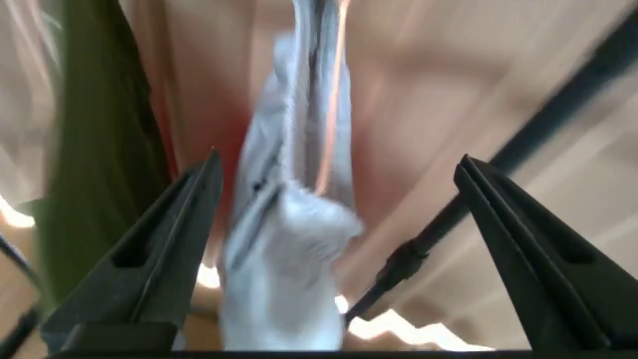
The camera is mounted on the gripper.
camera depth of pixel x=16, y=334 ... 86.3 cm
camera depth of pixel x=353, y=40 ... 42.9 cm
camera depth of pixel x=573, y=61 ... 41.7 cm
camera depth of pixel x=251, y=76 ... 47.0 cm
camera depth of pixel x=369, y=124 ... 52.5 cm
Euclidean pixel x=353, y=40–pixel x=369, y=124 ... 14.0 cm
